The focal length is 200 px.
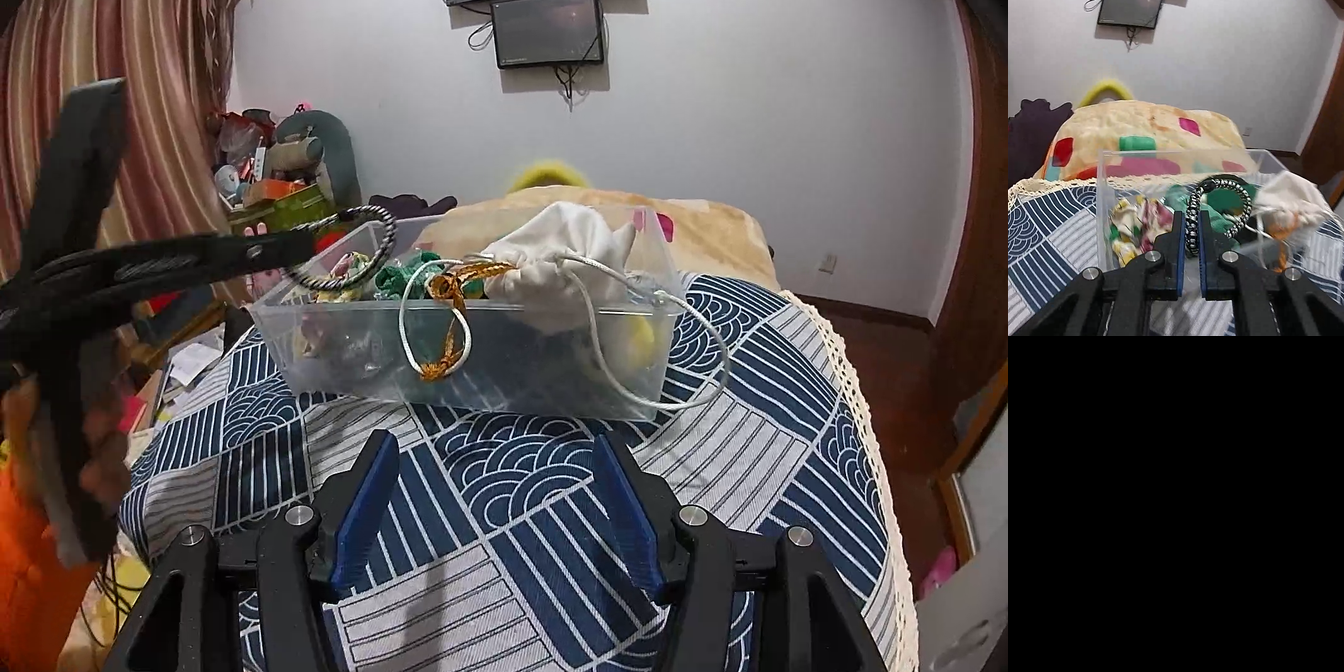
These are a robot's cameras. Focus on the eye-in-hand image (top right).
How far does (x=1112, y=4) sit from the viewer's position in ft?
3.007

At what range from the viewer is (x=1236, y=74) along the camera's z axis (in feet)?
4.869

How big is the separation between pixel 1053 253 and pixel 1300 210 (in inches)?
10.63

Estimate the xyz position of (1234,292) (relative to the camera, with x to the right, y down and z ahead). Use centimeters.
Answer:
(2.1, 4.6, 6.3)

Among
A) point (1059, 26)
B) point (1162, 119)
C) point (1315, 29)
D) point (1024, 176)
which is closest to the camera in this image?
point (1024, 176)

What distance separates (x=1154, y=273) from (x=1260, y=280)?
4.1 centimetres

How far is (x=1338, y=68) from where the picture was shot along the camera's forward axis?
1.445 meters

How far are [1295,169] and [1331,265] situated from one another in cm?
211.2

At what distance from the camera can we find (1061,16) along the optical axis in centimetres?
90.9

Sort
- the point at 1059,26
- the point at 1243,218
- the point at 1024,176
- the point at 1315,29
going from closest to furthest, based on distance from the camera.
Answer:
the point at 1243,218
the point at 1024,176
the point at 1059,26
the point at 1315,29

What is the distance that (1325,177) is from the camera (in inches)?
67.43

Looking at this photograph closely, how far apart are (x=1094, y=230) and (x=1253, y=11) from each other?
175.6 centimetres

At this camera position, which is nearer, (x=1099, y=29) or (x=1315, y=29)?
(x=1099, y=29)

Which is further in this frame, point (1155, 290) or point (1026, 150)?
point (1026, 150)

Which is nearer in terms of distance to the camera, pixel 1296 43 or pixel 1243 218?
pixel 1243 218

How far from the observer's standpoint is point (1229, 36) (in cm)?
127.7

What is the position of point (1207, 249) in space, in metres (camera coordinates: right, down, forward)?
(0.014, 0.037, 0.086)

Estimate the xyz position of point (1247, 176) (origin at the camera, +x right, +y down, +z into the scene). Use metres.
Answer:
(0.118, 0.014, 0.322)

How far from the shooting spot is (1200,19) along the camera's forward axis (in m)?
1.161

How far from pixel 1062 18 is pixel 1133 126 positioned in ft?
3.710

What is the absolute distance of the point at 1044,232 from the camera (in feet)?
0.673

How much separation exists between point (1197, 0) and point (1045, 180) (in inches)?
58.23

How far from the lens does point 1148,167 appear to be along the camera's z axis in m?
0.267
